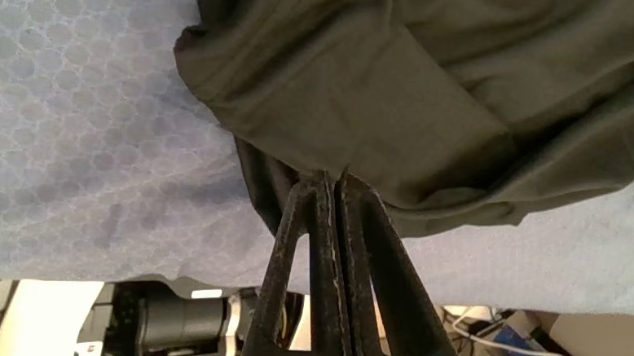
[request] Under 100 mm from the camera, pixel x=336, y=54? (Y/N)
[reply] N.
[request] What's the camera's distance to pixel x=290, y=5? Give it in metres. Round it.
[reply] 0.16 m.
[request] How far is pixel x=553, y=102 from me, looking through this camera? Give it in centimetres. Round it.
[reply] 26 cm.
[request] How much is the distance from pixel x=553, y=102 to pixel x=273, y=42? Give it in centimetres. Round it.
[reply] 15 cm.
